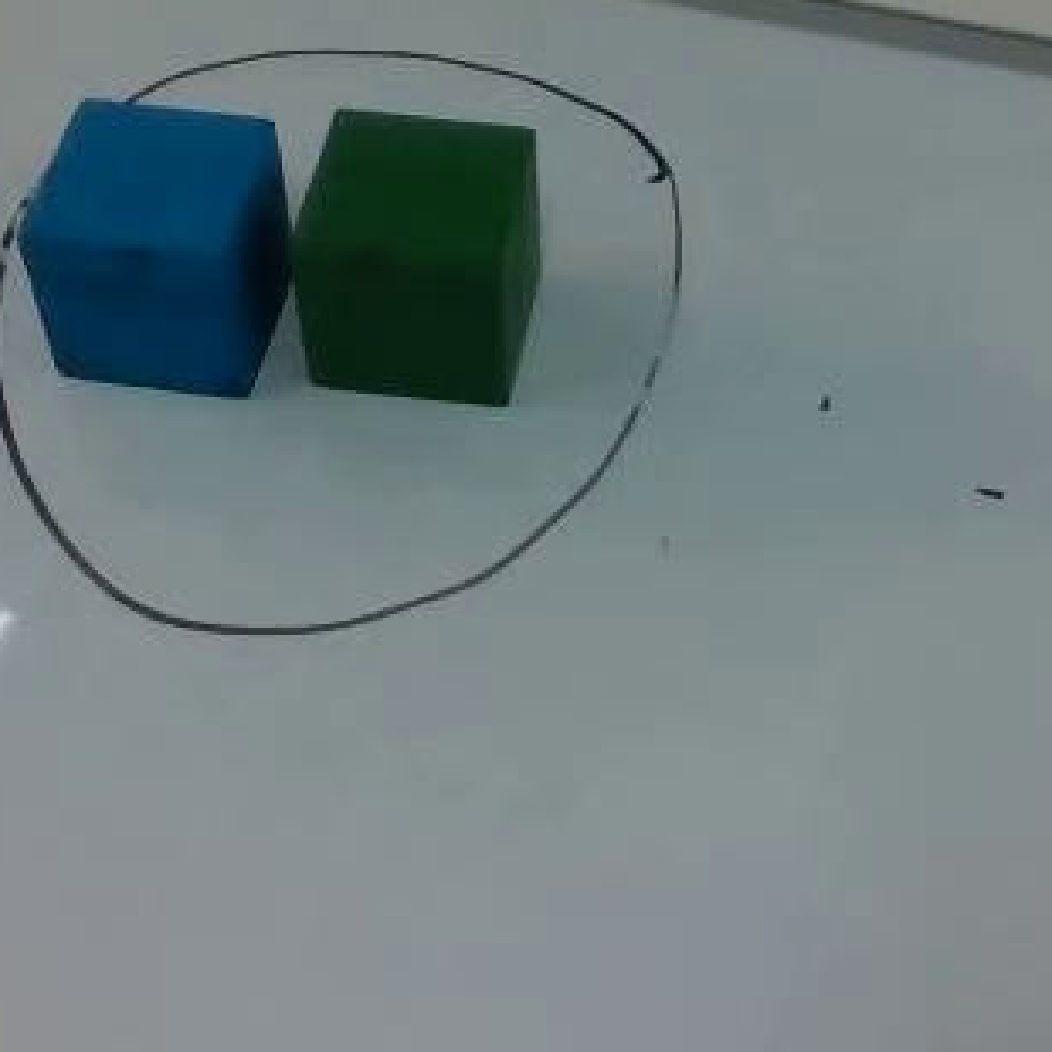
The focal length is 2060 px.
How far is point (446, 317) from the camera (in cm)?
48.1
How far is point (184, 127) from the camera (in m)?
0.502
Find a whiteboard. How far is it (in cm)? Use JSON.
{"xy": [690, 867], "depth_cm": 42.1}
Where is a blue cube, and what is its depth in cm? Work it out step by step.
Location: (157, 222)
Edges: (141, 386), (171, 110)
Size in pixels = √((171 − 141)² + (386 − 110)²) = 278 px
True size ≈ 6.8 cm
Depth = focal length × true size / size in pixels = 2060 × 6.8 / 278 = 50.4 cm
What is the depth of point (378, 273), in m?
0.474
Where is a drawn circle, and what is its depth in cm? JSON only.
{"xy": [663, 178], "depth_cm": 56.2}
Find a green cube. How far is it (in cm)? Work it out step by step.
Location: (419, 205)
Edges: (403, 396), (431, 119)
Size in pixels = √((431 − 403)² + (396 − 119)²) = 278 px
True size ≈ 6.7 cm
Depth = focal length × true size / size in pixels = 2060 × 6.7 / 278 = 49.6 cm
